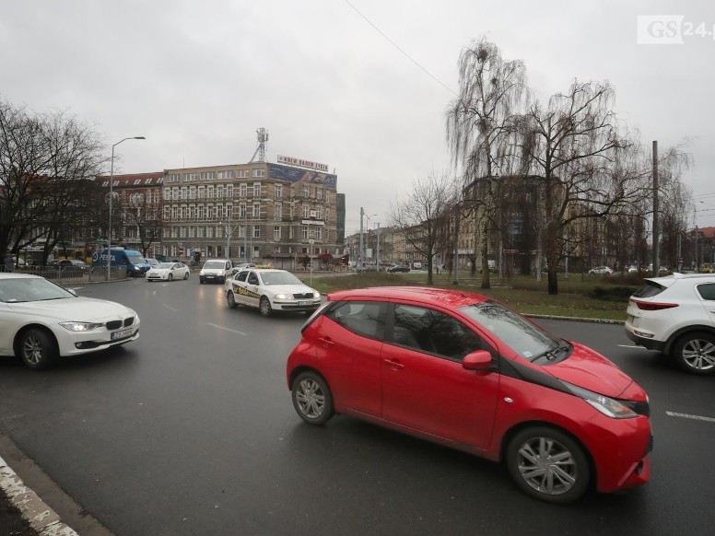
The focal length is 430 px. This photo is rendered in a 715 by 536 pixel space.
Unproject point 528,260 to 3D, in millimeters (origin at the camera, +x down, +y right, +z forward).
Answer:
(-907, 20001, 50339)

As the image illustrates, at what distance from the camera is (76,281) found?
31.1m

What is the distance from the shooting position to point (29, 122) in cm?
2574

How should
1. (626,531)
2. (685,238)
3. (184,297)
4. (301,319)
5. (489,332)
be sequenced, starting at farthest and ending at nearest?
(685,238), (184,297), (301,319), (489,332), (626,531)

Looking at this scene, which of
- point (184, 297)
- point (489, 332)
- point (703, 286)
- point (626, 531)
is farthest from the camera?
point (184, 297)

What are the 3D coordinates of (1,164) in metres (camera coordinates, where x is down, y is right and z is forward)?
(-6.33, -21.75, 26.12)

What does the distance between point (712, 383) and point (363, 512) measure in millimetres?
6297

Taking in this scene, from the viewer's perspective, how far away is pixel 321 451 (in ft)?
13.4

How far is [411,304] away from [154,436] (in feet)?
9.76

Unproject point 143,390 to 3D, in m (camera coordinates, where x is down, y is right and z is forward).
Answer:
(1.69, -2.96, 5.92)

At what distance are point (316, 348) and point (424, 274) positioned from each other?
4968 cm

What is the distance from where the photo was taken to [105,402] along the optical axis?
5392 millimetres

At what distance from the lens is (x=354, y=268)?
7781cm

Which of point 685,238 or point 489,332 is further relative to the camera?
point 685,238

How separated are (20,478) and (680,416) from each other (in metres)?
6.78

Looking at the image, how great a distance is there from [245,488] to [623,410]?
2.96m

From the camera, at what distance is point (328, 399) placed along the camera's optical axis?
4.56 metres

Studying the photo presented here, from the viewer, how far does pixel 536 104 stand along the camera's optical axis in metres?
23.9

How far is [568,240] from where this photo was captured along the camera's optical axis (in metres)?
23.6

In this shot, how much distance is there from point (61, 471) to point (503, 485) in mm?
3729

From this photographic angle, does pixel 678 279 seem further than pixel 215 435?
Yes

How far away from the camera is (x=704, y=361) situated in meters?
6.97

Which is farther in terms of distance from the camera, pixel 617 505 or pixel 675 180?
pixel 675 180
